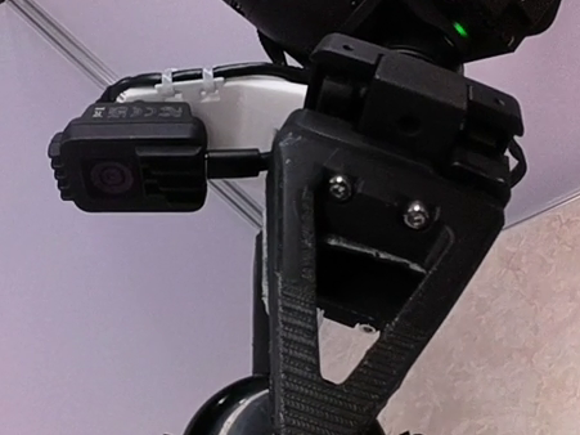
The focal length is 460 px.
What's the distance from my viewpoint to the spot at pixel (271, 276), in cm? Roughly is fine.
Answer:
10 centimeters
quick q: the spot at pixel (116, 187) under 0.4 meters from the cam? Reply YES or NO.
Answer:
YES
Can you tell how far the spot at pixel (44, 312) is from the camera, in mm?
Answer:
605 millimeters
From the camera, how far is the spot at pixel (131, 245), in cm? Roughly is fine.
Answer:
74 centimeters
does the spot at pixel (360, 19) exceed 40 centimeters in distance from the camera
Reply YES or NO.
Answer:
NO
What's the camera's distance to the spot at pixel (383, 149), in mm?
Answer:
118 millimeters
